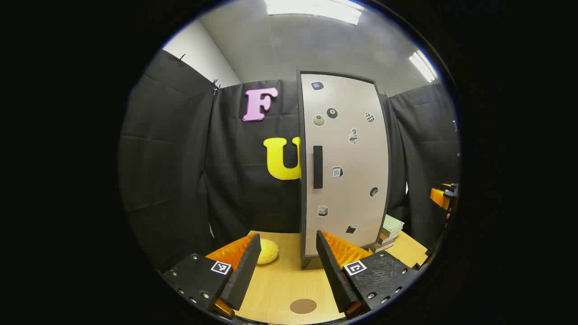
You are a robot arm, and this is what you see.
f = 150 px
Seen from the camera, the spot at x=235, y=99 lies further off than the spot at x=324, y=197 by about 59.6 cm.
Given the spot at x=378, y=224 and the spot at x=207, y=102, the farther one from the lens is the spot at x=207, y=102.
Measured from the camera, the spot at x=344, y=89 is 44.3 cm away.
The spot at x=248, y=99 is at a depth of 105.0 cm.
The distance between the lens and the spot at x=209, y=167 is 105.5 cm.
